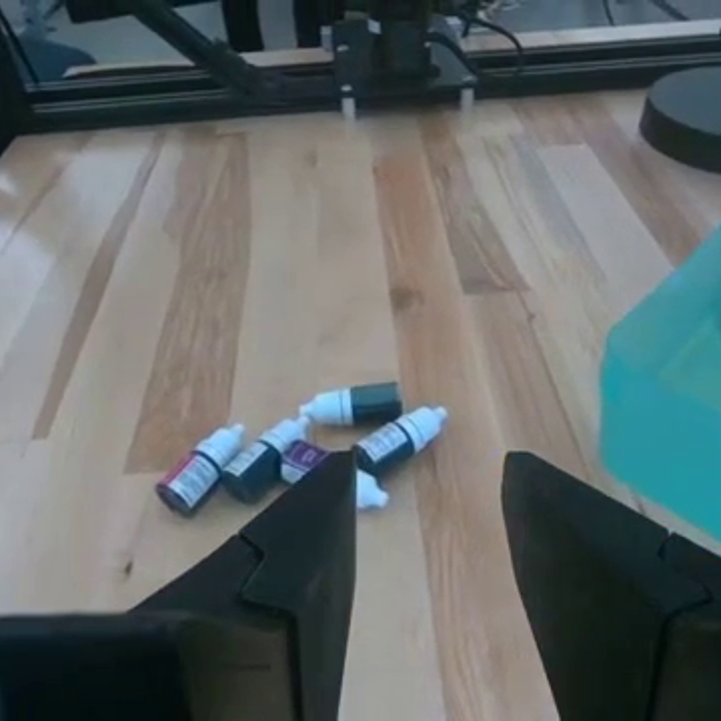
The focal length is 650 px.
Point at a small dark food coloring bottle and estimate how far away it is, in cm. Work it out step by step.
Position in the image: (253, 471)
Opposite edges: (231, 494), (308, 417)
Size in pixels = √((308 − 231)² + (494 − 417)²) = 109 px
True size ≈ 5.0 cm
Distance from the camera = focal length × true size ÷ size in pixels = 650 × 5.0 ÷ 109 = 29.8 cm
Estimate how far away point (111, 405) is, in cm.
33.4
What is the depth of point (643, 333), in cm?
27.9
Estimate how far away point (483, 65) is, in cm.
61.1
